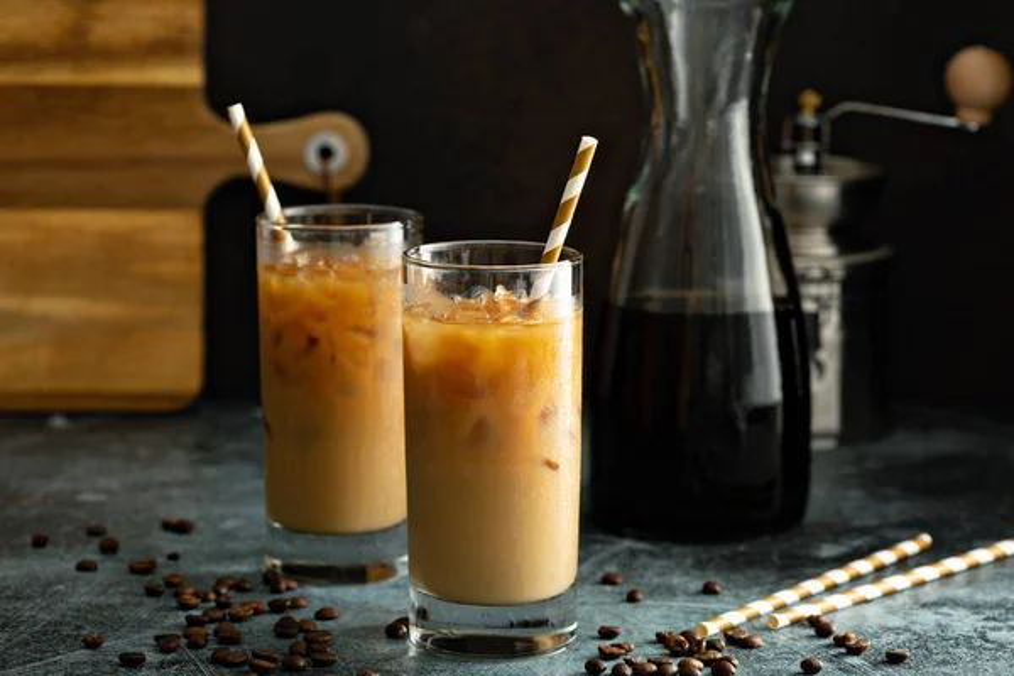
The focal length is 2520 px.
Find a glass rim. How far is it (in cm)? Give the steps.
Pixel: (492, 267)
Endpoints: (403, 254), (583, 259)
Span in pixels = sqrt((583 - 403)^2 + (259 - 254)^2) = 180 px
Physical span ≈ 6.1 cm
Depth = focal length * physical span / span in pixels = 2520 * 6.1 / 180 = 85.4 cm
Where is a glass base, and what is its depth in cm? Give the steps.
Pixel: (492, 626)
Endpoints: (409, 626), (577, 626)
Span in pixels = 577 - 409 = 168 px
Physical span ≈ 5.7 cm
Depth = focal length * physical span / span in pixels = 2520 * 5.7 / 168 = 85.5 cm
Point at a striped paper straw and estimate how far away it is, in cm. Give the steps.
Pixel: (817, 585)
Endpoints: (697, 632), (932, 538)
Span in pixels = sqrt((932 - 697)^2 + (632 - 538)^2) = 253 px
Physical span ≈ 9.3 cm
Depth = focal length * physical span / span in pixels = 2520 * 9.3 / 253 = 92.6 cm
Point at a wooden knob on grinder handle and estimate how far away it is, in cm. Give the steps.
Pixel: (977, 83)
Endpoints: (974, 122), (981, 46)
Span in pixels = sqrt((981 - 974)^2 + (122 - 46)^2) = 76 px
Physical span ≈ 3.5 cm
Depth = focal length * physical span / span in pixels = 2520 * 3.5 / 76 = 116.1 cm
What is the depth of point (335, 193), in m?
1.19
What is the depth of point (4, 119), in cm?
118.0
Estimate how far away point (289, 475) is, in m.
0.93
